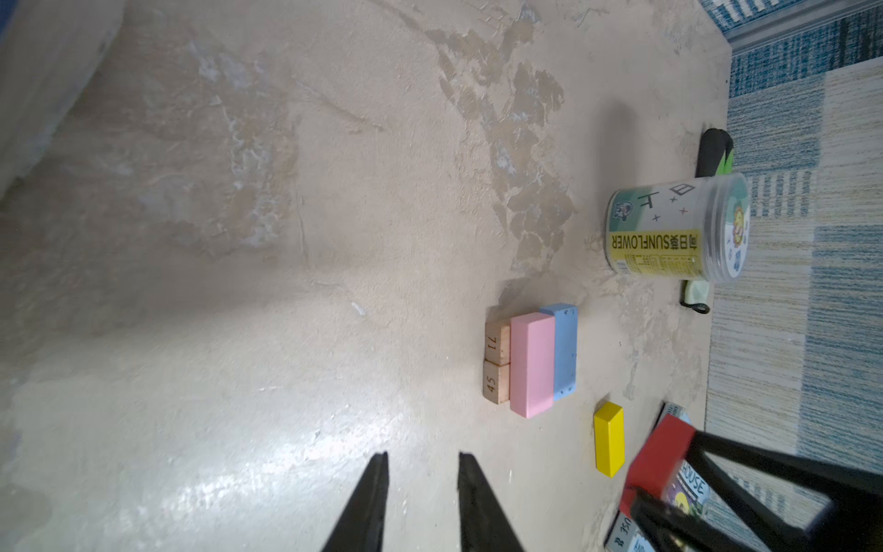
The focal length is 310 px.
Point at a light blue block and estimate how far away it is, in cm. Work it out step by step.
Position in the image: (565, 313)
Opposite edges: (557, 303), (572, 392)
Size in the image = sqrt((572 - 557)^2 + (392 - 303)^2) = 90 px
Real size: about 6.5 cm
Depth = focal length * real size / size in the image = 310 * 6.5 / 90 = 22.4 cm
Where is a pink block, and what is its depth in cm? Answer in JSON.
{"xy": [531, 349], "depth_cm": 19.9}
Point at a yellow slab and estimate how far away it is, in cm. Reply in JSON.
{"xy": [608, 416], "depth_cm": 30.7}
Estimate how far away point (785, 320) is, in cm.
50.6
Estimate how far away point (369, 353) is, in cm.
16.7
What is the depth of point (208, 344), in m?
0.126
